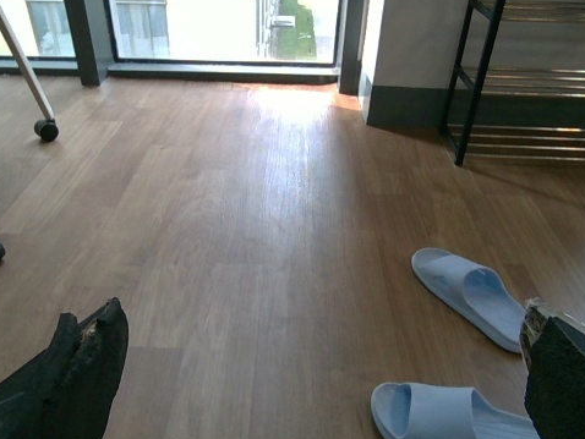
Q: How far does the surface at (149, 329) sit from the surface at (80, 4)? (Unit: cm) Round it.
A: About 116cm apart.
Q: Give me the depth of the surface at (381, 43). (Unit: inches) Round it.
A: I'd estimate 49in.
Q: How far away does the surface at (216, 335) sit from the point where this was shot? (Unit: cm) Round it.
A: The depth is 73cm.
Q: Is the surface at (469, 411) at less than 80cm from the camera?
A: yes
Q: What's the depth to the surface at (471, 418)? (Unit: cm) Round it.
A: It's roughly 57cm from the lens.
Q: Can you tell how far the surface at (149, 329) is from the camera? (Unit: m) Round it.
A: The camera is 0.73m from the surface at (149, 329).
